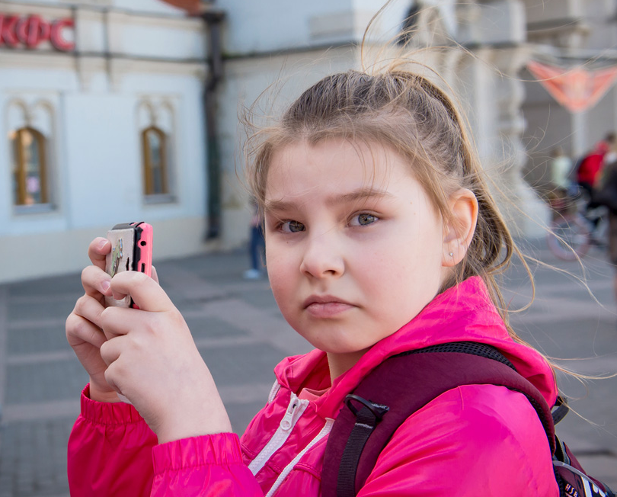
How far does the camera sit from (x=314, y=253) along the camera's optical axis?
1089mm

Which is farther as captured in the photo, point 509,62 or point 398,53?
point 509,62

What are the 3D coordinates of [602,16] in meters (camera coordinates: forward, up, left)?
(21.21, 6.00, -7.61)

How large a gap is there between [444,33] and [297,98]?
0.32m

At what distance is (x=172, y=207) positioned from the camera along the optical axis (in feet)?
52.4

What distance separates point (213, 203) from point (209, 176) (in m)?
0.58

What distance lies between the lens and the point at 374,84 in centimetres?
121

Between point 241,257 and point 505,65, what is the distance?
266 inches

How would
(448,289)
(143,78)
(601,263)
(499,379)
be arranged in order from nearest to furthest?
(499,379), (448,289), (601,263), (143,78)

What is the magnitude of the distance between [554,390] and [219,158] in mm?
15734

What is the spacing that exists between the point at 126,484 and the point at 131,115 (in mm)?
14350

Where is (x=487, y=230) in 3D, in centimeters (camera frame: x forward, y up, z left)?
(139, 3, -31)

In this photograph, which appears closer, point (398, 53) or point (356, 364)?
point (356, 364)

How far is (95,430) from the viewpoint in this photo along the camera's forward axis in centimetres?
129

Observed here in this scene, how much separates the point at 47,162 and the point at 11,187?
1.07 metres

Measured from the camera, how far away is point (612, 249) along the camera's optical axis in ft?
26.1

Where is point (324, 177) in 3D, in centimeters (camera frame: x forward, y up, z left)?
(112, 10, -2)

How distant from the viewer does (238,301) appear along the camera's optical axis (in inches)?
419

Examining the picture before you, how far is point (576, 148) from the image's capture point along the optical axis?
21790 mm

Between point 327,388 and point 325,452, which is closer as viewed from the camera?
point 325,452

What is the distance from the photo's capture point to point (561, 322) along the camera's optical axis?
8.55m

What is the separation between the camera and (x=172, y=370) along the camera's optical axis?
1038 mm

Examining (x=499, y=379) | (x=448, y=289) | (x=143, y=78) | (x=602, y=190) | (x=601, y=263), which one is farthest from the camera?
(x=143, y=78)
